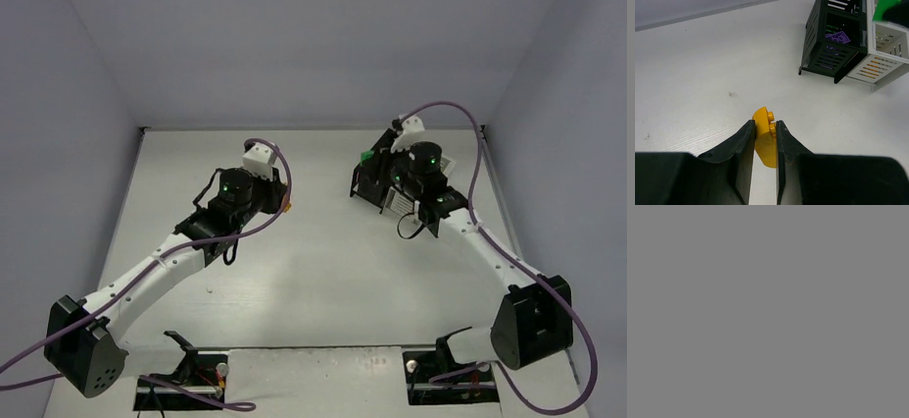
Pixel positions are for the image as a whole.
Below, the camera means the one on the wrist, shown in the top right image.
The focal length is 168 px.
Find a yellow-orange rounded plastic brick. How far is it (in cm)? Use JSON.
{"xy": [764, 147], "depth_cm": 14.5}
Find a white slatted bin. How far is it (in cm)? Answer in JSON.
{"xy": [887, 60], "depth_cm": 33.6}
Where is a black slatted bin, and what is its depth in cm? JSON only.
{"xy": [819, 56], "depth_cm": 37.2}
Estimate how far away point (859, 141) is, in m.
0.396
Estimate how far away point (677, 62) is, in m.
0.410
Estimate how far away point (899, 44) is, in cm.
37.2
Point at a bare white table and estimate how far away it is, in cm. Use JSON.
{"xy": [699, 77], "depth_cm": 40.4}
